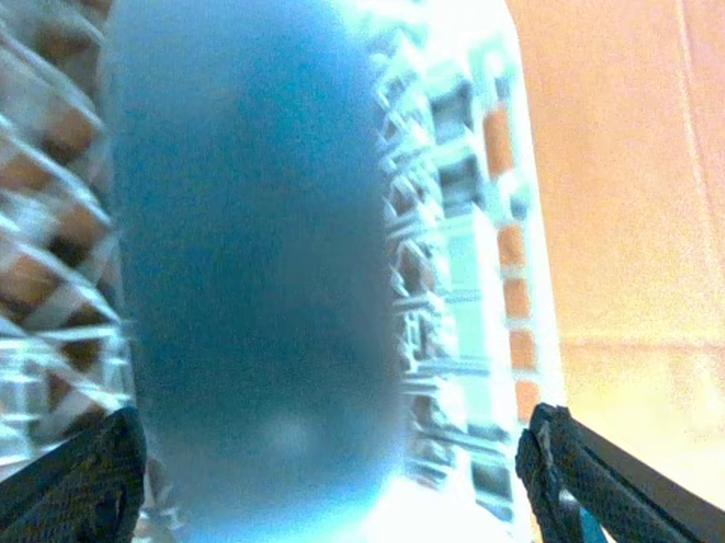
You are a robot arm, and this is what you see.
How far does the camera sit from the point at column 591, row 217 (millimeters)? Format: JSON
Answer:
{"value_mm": 466}
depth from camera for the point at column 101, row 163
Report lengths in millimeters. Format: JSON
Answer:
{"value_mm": 258}
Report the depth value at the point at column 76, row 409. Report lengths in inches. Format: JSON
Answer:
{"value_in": 9.5}
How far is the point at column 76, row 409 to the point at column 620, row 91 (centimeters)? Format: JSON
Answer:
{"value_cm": 47.1}
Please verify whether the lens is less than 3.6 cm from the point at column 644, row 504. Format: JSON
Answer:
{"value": false}
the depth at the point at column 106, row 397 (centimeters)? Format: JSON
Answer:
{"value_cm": 24.7}
